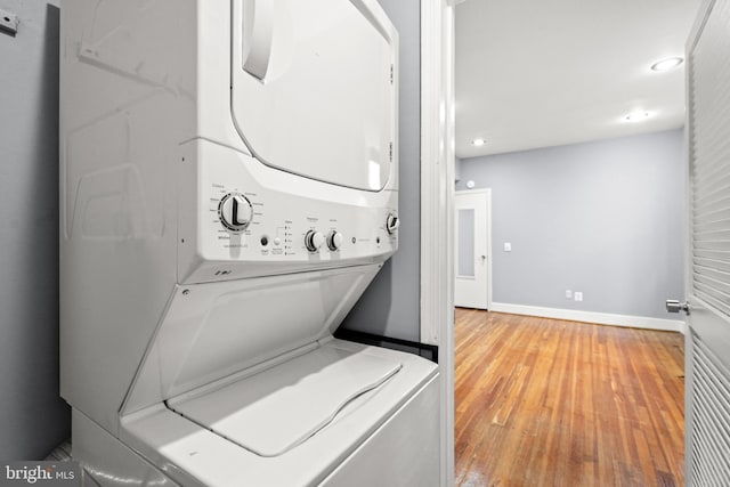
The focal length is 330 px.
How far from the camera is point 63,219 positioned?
0.86 meters

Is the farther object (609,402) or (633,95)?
(633,95)

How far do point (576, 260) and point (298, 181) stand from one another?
17.5 feet

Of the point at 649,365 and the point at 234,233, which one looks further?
the point at 649,365

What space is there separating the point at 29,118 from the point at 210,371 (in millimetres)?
834

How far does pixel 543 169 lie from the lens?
5141 mm

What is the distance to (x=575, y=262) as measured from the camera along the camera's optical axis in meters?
4.91

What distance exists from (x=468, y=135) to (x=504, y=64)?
1842mm

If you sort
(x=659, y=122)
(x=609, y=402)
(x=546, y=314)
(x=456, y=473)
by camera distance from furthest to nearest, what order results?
(x=546, y=314)
(x=659, y=122)
(x=609, y=402)
(x=456, y=473)

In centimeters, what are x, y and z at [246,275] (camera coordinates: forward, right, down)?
(67, -24, 6)

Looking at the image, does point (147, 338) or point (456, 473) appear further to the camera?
point (456, 473)

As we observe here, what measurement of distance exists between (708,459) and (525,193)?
15.4 feet

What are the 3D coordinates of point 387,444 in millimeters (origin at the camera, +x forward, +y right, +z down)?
(748, 50, 454)

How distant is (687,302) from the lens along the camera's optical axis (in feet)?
4.58

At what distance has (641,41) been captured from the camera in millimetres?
2422

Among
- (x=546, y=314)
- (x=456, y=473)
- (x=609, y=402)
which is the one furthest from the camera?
(x=546, y=314)

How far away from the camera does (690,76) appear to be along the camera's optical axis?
1354 mm

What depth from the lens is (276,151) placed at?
2.12 feet

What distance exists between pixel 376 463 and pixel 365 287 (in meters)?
0.58

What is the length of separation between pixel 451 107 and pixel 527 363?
3042mm

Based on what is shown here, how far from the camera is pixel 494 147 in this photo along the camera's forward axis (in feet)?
16.9

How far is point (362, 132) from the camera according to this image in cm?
92

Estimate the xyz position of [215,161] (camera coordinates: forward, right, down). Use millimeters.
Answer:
(537, -243, -133)
